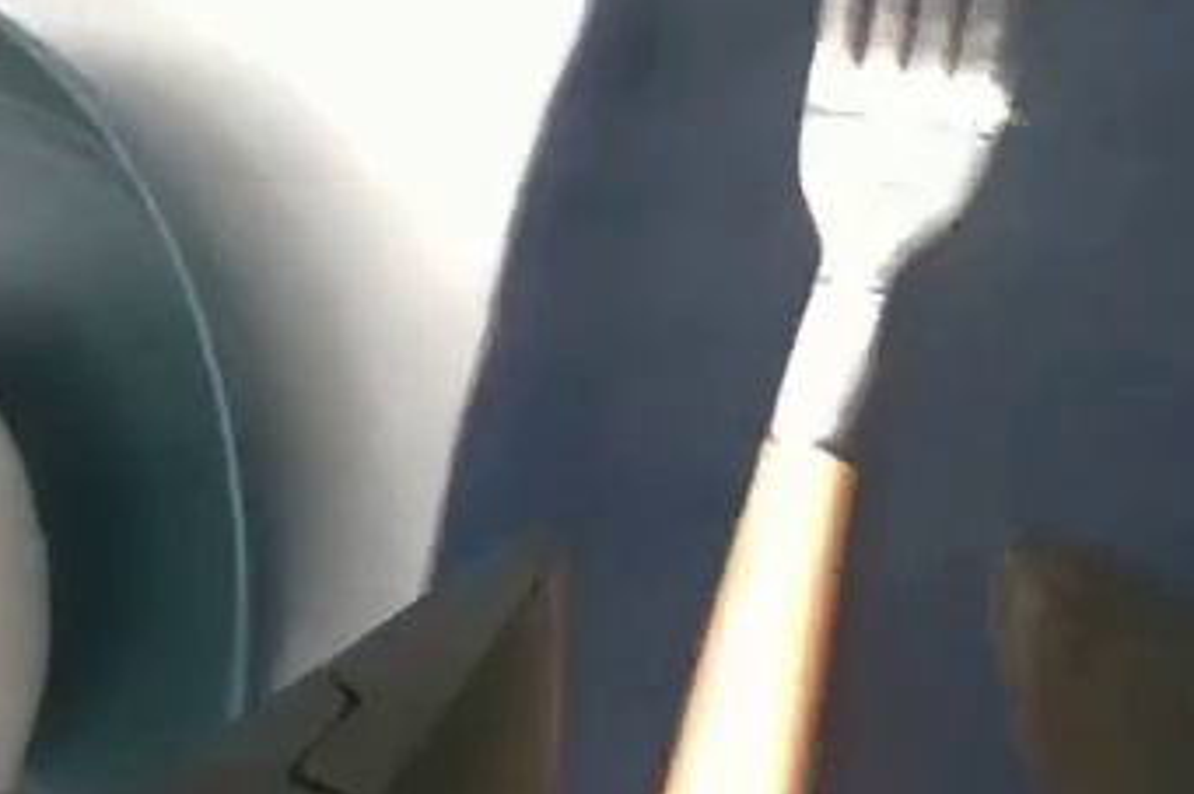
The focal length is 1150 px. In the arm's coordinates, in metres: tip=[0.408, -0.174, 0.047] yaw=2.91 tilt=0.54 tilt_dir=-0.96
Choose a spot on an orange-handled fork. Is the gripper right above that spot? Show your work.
Orange-handled fork: pixel (817, 400)
Where the gripper would land: (897, 507)
Error right in the picture ≈ -0.010 m
Error up in the picture ≈ 0.014 m
Picture right, in the arm's axes = (cos(yaw), sin(yaw)) = (cos(2.91), sin(2.91)) = (-0.973, 0.230)
Picture up, in the arm's axes = (-sin(yaw), cos(yaw)) = (-0.230, -0.973)
Move = error right * picture right + error up * picture up = -0.010 * (-0.973, 0.230) + 0.014 * (-0.230, -0.973) = (0.007, -0.016) m
New position = tip + move = (0.408, -0.174) + (0.007, -0.016) = (0.415, -0.190) m
Length of the move = sqrt(0.007^2 + (-0.016)^2) = 0.017 m
Lined up (within 0.02 m)? 0.017 < 0.02, so yes
